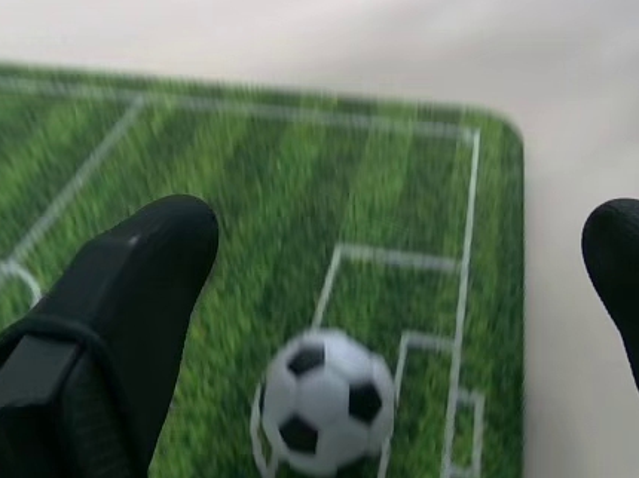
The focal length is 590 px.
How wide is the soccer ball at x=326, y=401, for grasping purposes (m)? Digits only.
0.023

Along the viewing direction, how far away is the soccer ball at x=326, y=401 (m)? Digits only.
0.096

